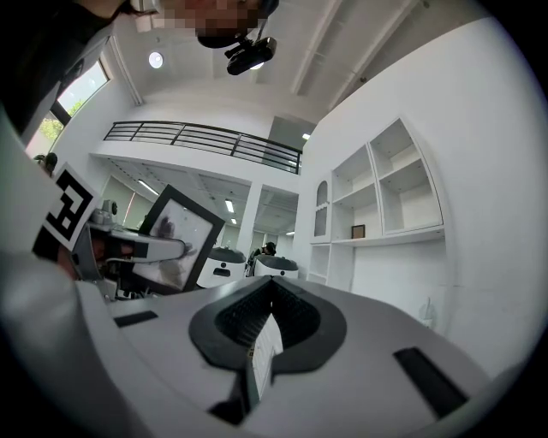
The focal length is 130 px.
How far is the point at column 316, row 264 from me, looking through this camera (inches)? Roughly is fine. 43
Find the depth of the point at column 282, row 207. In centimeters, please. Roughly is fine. 378
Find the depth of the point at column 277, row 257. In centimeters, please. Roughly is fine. 148
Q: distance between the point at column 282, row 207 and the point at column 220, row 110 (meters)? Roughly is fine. 3.40
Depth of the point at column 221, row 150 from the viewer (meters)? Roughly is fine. 2.61
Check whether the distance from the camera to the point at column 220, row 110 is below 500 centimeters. yes
